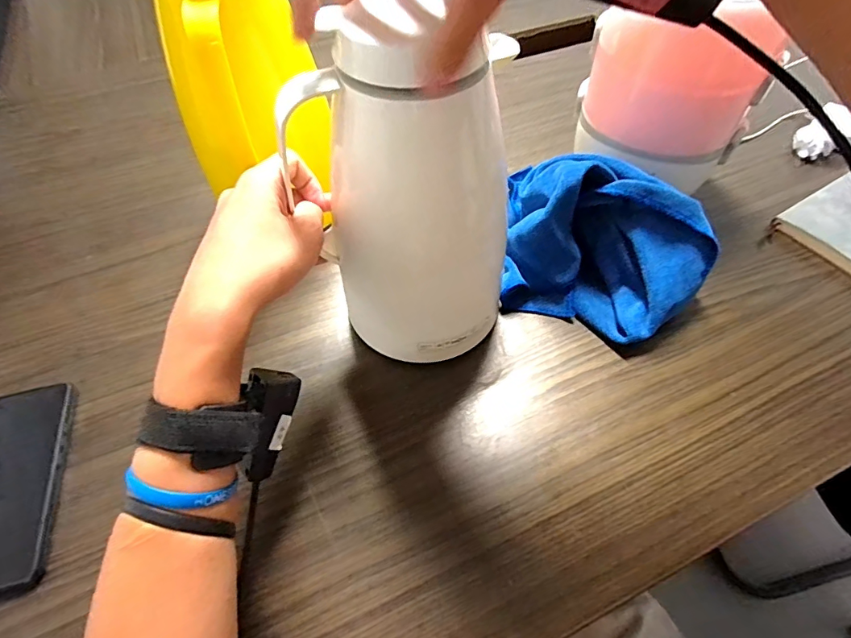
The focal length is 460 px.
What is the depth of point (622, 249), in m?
0.38
